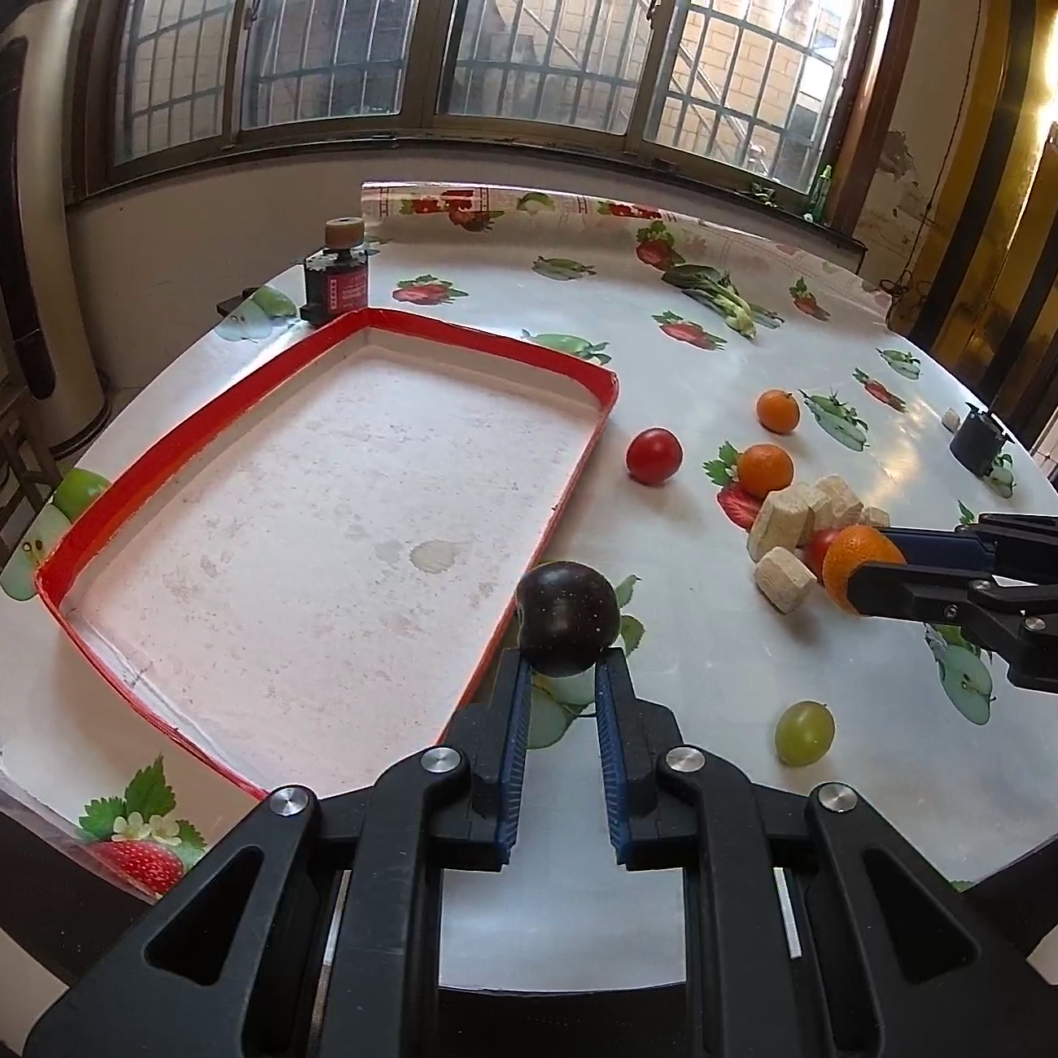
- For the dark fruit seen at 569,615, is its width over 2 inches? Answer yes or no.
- no
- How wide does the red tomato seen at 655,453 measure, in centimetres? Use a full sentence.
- In reality, the red tomato seen at 655,453 is 3.3 centimetres wide.
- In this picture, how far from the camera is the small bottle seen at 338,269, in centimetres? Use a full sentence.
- From the viewpoint of this photo, the small bottle seen at 338,269 is 34.1 centimetres away.
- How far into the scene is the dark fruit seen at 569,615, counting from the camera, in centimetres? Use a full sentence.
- From where the picture was taken, the dark fruit seen at 569,615 is about 11.3 centimetres away.
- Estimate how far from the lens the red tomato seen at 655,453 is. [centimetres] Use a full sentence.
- The camera sees the red tomato seen at 655,453 at a depth of 27.2 centimetres.
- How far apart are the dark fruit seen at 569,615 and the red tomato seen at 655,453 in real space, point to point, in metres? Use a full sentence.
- The distance separating the dark fruit seen at 569,615 and the red tomato seen at 655,453 is roughly 0.178 metres.
